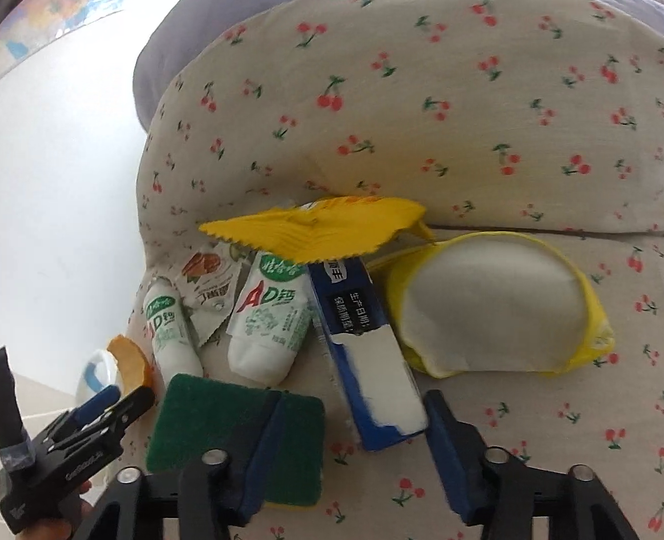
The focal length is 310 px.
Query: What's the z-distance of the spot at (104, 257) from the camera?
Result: Roughly 26.5 inches.
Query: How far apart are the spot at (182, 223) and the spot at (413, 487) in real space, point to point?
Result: Roughly 10.2 inches.
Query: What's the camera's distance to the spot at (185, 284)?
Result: Roughly 10.3 inches.
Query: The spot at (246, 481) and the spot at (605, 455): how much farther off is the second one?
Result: Roughly 0.9 inches.
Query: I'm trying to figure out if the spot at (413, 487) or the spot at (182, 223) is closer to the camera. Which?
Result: The spot at (413, 487).
